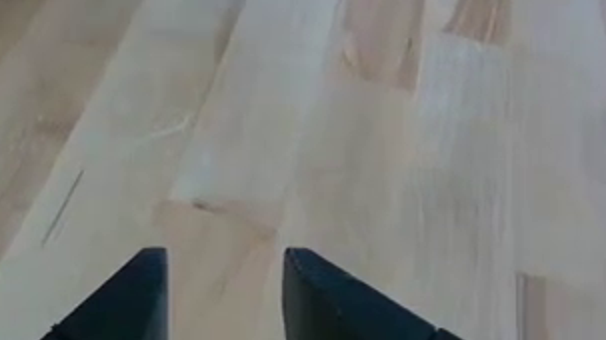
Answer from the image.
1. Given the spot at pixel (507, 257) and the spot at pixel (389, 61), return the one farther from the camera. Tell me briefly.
The spot at pixel (389, 61) is the more distant one.
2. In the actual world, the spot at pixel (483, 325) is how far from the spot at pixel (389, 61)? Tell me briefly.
5.2 in or so.
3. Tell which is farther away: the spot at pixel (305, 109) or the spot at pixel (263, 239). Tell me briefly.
That's the spot at pixel (305, 109).
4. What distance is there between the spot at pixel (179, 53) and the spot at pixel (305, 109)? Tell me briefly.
~2.5 in
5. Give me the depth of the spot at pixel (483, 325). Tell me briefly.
Roughly 9.4 in from the viewpoint.
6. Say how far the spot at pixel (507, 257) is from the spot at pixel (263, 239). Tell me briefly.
Straight line: 3.6 in.
